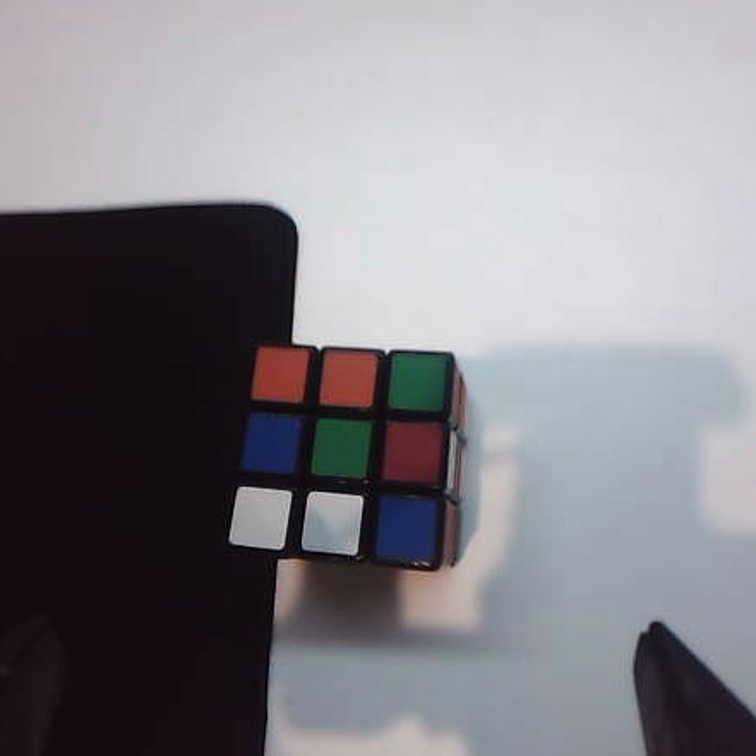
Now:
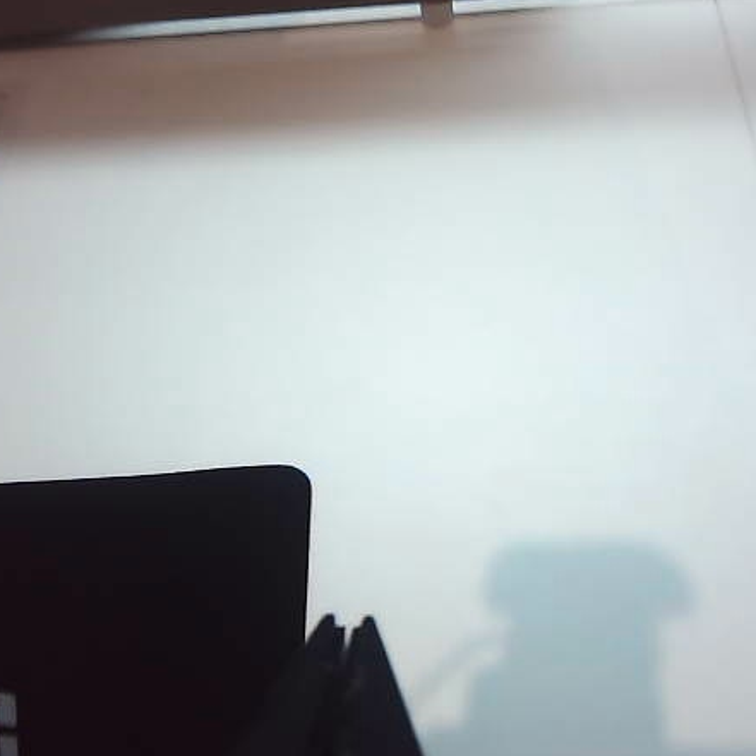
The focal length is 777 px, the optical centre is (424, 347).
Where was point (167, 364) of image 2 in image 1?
[91, 52]
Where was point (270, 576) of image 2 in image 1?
[237, 354]
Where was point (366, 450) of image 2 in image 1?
[378, 179]
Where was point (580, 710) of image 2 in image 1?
[682, 555]
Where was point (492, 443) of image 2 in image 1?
[569, 171]
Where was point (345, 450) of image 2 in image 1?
[348, 179]
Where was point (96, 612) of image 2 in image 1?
[1, 395]
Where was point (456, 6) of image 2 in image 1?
out of view
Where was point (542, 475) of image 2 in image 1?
[644, 220]
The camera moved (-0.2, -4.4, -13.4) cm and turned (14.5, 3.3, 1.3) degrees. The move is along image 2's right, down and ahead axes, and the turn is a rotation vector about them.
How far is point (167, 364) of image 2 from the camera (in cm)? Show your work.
In image 1: (91, 52)
Lens distortion: small
With the camera's turn undone = (91, 52) rotated by (-14.5, -3.3, -1.3) degrees = (54, 264)
Shift in x = 54 - 167 = -113 px
Pixels from centre = 54 - 424 = -370 px
Depth = (focal length * move right - pixels from centre * move ahead) / shift = (777 * (-0.2) - (-370) * (-13.4)) / (-113) = (-155.4 - 4958) / (-113) = -5113.4 / (-113) = 45.3 cm
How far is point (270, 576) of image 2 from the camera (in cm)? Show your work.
In image 1: (237, 354)
Lens distortion: small
With the camera's turn undone = (237, 354) rotated by (-14.5, -3.3, -1.3) degrees = (183, 562)
Shift in x = 183 - 270 = -87 px
Pixels from centre = 183 - 424 = -241 px
Depth = (focal length * move right - pixels from centre * move ahead) / shift = (777 * (-0.2) - (-241) * (-13.4)) / (-87) = (-155.4 - 3229.4) / (-87) = -3384.8 / (-87) = 38.9 cm
